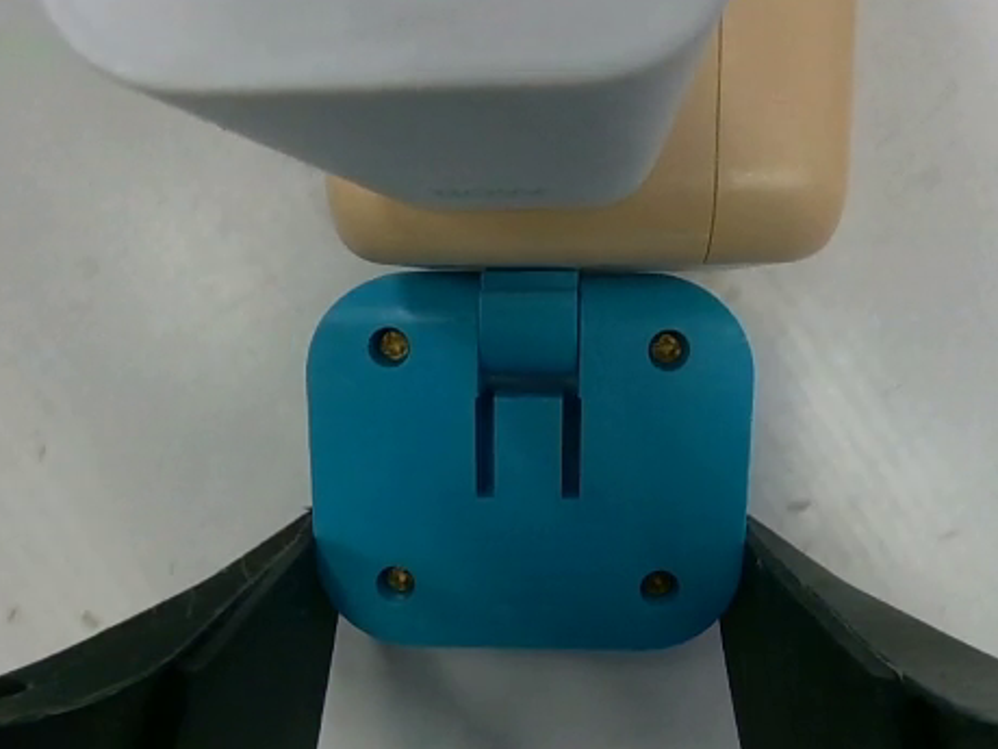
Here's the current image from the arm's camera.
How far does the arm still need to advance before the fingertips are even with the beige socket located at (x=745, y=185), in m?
0.005 m.

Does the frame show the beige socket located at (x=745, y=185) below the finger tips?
No.

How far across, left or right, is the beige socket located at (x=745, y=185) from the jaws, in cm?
2.6 cm to the right.

